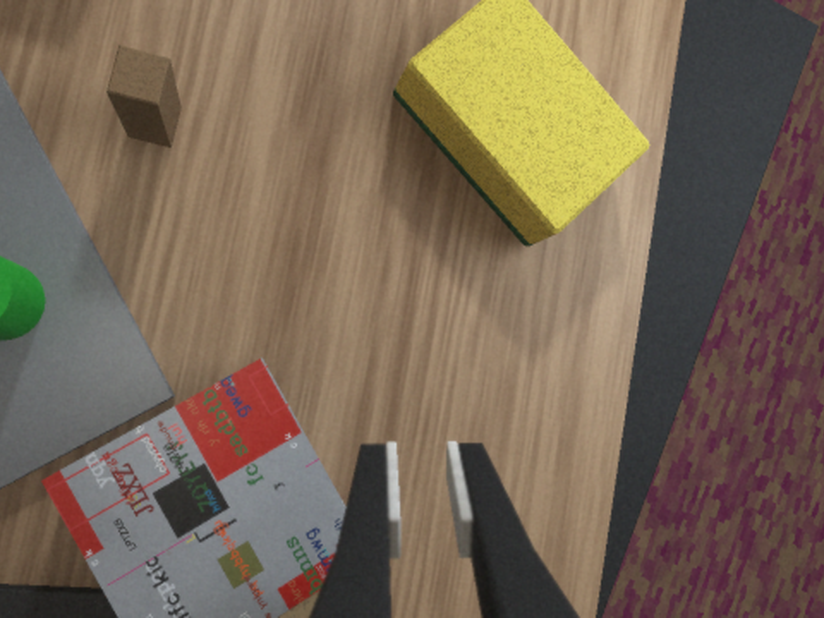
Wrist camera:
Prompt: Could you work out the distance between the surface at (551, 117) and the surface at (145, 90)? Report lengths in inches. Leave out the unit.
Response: 7.4

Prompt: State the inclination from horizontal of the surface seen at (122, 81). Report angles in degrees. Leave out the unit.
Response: 0

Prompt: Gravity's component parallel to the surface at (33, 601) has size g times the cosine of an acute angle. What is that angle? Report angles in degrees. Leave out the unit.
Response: 89

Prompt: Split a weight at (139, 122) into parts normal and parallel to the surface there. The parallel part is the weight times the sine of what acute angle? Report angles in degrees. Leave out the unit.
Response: 90

